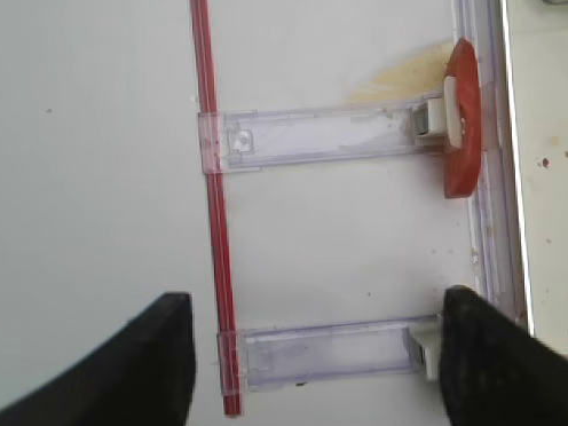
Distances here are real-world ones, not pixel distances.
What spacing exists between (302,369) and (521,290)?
0.475 feet

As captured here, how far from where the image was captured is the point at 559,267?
0.346 meters

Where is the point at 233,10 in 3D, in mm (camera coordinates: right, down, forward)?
(-32, -128, 355)

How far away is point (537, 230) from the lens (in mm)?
346

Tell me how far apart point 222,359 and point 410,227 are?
146 millimetres

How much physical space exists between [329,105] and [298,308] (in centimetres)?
13.0

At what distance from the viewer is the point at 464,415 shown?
105mm

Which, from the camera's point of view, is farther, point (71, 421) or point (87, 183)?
point (87, 183)

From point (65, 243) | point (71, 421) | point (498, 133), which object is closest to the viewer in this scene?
point (71, 421)

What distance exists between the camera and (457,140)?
300 millimetres

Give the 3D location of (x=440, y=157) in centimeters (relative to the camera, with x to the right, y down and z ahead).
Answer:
(9.9, -3.5, 35.0)

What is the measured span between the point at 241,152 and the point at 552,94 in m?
0.199

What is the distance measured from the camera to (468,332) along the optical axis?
0.100 meters

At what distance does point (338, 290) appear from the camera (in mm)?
356

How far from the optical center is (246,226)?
0.359 metres

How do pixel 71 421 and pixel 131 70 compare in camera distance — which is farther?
pixel 131 70

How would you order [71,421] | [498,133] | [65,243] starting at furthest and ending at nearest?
1. [65,243]
2. [498,133]
3. [71,421]

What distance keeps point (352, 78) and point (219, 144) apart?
0.094 metres

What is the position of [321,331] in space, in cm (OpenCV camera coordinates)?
(2.4, 7.5, 35.8)

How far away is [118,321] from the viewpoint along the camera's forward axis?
0.365m

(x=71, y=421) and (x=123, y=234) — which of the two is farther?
(x=123, y=234)

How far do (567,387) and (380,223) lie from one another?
27.8 cm

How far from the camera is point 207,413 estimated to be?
14.30 inches
